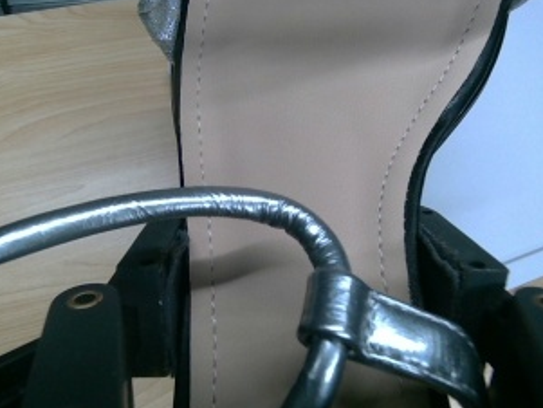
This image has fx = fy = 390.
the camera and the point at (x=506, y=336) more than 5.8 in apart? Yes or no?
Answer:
No.
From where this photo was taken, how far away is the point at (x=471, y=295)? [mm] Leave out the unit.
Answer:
75
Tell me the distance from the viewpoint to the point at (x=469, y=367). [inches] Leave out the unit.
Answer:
2.5
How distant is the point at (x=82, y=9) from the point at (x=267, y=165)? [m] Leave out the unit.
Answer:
0.363
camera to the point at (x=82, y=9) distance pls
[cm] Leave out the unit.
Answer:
35.5
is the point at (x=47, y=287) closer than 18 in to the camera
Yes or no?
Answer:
Yes.
